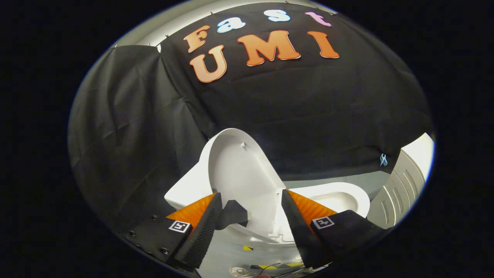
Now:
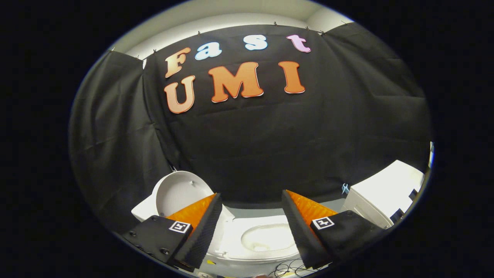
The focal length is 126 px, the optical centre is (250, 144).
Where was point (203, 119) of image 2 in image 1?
[241, 85]
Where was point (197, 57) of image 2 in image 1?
[219, 30]
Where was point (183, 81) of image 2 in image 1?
[210, 51]
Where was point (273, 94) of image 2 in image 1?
[309, 57]
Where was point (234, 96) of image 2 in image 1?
[271, 59]
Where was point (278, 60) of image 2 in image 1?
[306, 30]
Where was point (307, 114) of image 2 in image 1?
[346, 78]
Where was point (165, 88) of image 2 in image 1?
[191, 62]
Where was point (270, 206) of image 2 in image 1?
[314, 177]
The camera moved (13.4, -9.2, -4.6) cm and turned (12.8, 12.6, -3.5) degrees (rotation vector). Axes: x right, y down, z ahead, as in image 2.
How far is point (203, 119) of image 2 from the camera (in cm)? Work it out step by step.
In image 1: (241, 85)
Lens distortion: too large to triangulate
Depth ≈ 95.5 cm
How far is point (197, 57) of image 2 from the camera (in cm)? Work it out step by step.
In image 1: (219, 30)
Lens distortion: too large to triangulate
Depth ≈ 81.6 cm
